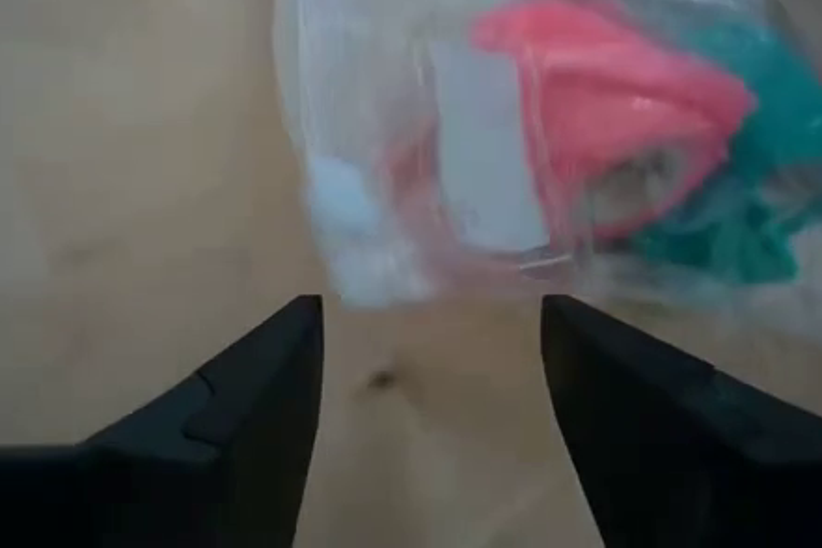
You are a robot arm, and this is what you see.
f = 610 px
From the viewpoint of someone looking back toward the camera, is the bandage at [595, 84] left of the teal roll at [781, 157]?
no

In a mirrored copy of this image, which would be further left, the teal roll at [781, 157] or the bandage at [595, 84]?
the teal roll

